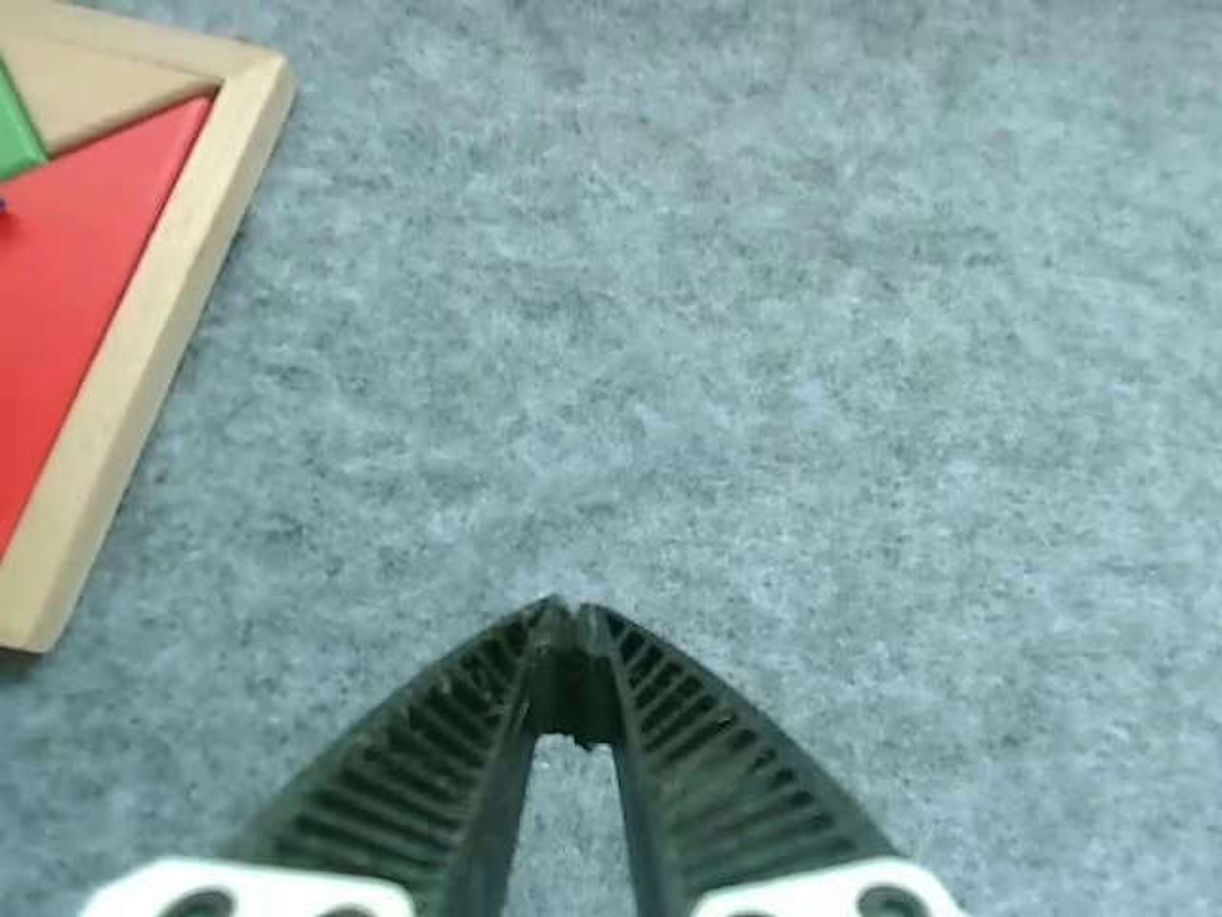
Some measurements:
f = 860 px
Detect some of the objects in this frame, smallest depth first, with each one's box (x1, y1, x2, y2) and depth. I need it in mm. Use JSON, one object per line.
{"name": "red triangle puzzle piece", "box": [0, 99, 210, 556], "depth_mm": 156}
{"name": "green puzzle piece", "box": [0, 61, 48, 181], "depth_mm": 159}
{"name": "wooden puzzle tray", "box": [0, 0, 294, 653], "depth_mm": 161}

